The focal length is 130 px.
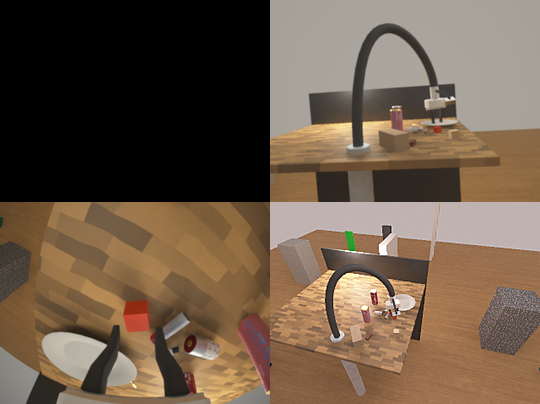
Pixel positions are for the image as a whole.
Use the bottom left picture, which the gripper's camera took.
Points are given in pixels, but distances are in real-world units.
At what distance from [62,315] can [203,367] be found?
325mm

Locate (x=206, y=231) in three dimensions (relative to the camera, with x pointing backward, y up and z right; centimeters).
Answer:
(-11.8, 7.9, 7.9)

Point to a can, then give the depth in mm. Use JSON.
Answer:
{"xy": [257, 346], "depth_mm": 131}

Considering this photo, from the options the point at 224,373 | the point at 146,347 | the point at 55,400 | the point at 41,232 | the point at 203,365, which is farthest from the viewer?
the point at 41,232

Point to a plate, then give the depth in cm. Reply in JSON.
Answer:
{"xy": [82, 355], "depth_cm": 26.2}

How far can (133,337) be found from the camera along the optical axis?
217 millimetres

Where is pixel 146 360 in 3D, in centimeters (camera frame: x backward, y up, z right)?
(-25.6, -11.7, 2.3)

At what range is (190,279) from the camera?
0.153 m

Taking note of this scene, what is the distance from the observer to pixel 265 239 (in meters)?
0.105

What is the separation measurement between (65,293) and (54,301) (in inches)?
1.22

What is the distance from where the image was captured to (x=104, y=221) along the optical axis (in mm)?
123

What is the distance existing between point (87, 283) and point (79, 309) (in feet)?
0.160

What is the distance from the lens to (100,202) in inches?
4.36

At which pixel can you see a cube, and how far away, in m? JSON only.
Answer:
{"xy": [136, 316], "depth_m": 0.155}

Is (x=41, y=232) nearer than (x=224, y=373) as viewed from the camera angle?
No

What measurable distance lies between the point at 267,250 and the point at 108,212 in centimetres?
21.4

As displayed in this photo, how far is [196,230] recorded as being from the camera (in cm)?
12.0

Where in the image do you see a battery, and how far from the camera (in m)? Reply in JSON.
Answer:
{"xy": [174, 325], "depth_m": 0.176}

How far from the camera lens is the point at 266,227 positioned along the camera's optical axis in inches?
3.78

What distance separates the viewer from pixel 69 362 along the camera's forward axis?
284 millimetres

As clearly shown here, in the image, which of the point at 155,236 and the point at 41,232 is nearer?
the point at 155,236
